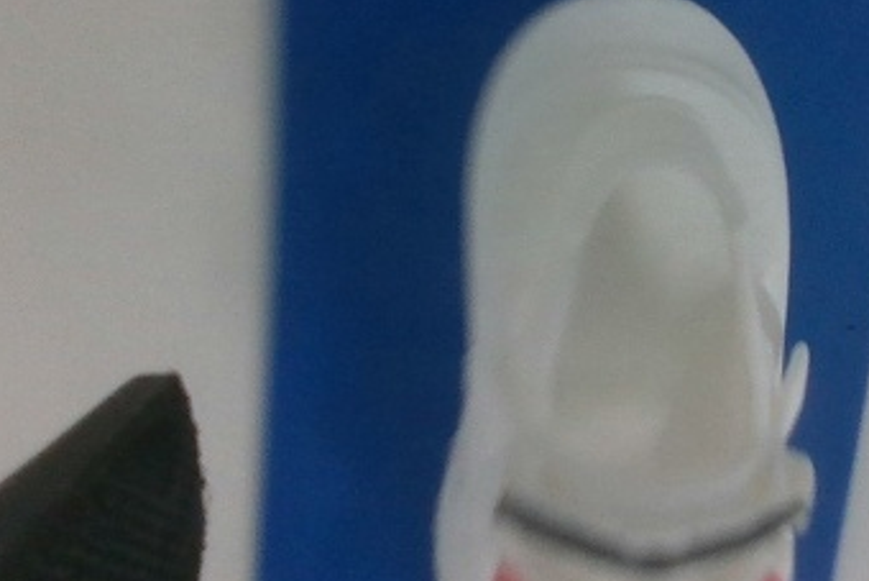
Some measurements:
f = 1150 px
### Can you tell me the distance from the gripper's fingers to the shoe at [663, 321] (mm)? No need to be exact. Tell me briefly.
Distance from the fingertips to the shoe at [663, 321]: 66 millimetres.

